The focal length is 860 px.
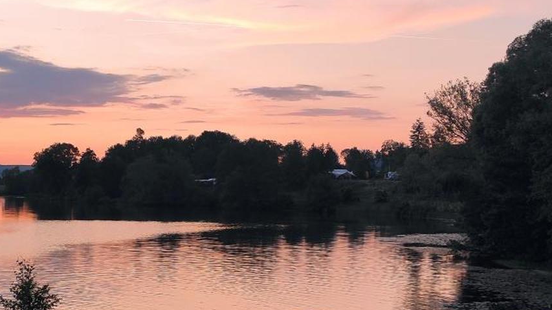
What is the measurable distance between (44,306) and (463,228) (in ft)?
163

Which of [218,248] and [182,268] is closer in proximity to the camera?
[182,268]

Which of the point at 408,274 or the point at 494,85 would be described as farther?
the point at 494,85

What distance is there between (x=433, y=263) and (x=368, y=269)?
7.46m

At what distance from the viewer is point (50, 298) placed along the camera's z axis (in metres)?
25.0

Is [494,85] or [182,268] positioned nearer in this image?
[182,268]

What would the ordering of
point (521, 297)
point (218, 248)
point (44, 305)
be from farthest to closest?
point (218, 248), point (521, 297), point (44, 305)

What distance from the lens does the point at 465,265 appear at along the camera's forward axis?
2211 inches

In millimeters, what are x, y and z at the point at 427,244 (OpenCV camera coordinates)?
(12501, 7528, 72088)

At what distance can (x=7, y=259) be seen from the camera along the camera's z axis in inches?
2040

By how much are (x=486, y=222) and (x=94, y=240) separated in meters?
30.7

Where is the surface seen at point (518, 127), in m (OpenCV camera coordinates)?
(14.76, -1.62, 54.21)

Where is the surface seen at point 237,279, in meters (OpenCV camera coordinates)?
(-2.04, 6.53, 44.55)

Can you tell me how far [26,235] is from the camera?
7343 centimetres

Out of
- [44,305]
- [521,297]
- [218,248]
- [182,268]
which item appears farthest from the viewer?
[218,248]

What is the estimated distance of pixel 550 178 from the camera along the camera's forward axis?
1781 inches

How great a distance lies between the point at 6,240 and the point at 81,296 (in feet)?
106

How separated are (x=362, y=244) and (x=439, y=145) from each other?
46.5 ft

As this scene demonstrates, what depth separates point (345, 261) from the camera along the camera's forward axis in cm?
5597

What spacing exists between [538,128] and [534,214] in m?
10.2

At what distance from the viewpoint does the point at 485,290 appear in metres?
43.9

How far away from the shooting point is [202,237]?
7261 centimetres

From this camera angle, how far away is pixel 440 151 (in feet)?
245
